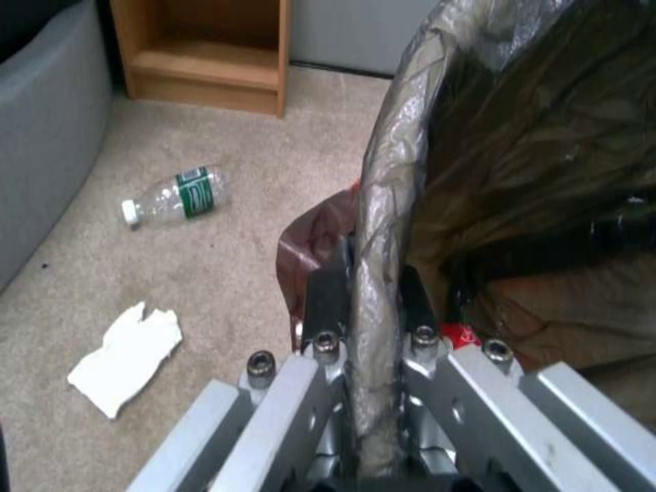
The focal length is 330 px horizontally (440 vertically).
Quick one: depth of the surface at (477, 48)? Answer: 11.6 cm.
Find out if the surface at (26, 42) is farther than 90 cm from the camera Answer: No.
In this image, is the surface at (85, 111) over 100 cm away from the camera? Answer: No.
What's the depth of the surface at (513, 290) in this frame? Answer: 21.3 cm.
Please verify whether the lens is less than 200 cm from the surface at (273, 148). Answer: Yes.
